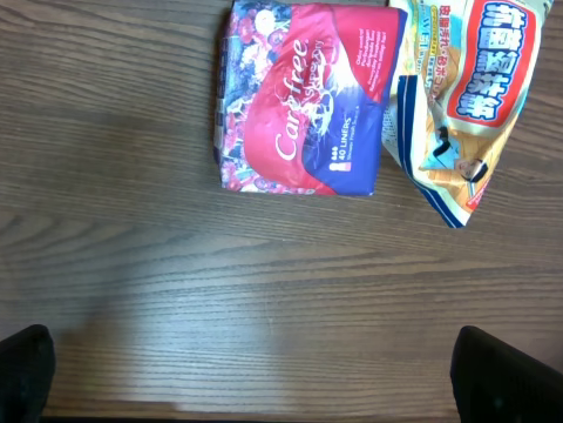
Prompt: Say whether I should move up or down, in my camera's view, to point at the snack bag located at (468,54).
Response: Up.

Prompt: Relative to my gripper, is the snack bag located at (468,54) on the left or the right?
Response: Right.

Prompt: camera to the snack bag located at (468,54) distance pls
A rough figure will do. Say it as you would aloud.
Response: Two hundred seventy-one millimetres.

